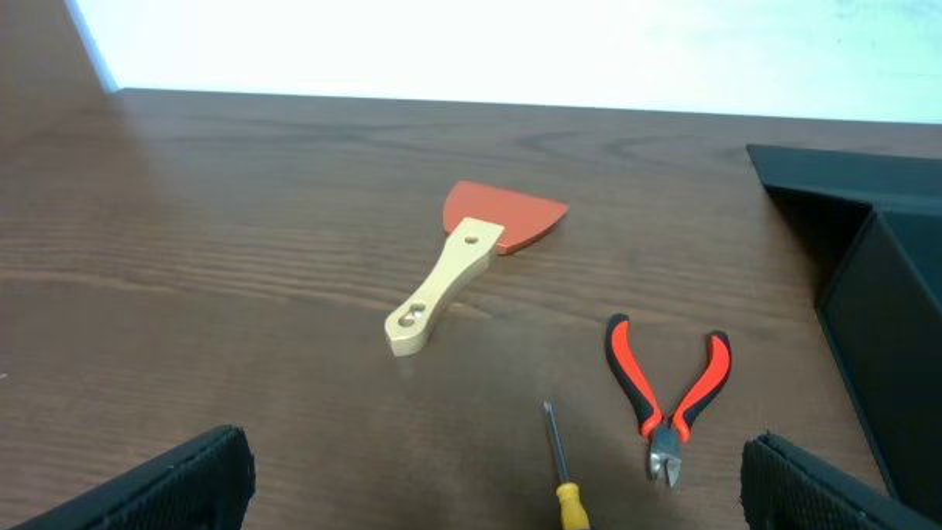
(1) Moving straight at a fixed speed, which of the orange scraper at (498,219) or the pliers at (670,433) would take the camera more seconds to touch?
Solution: The orange scraper
(2) A mislabeled point sits on the pliers at (670,433) although it was supposed to mark the orange scraper at (498,219). Is the mistake an offset to the right or left?
Solution: Right
(3) If a robot used the pliers at (670,433)'s position as its estimate of where the orange scraper at (498,219) is, which way would that estimate be off in the image, right or left?
Solution: Right
(4) Suppose you tipped the photo onto its side so its top edge faced right. Which of the pliers at (670,433) or the orange scraper at (498,219) would sit nearer the right edge?
Solution: The orange scraper
(5) Ranked by vertical place in the image, with rank 1 nearest the top edge, which of the pliers at (670,433) or the orange scraper at (498,219) has the lower-numbered rank?
Solution: The orange scraper
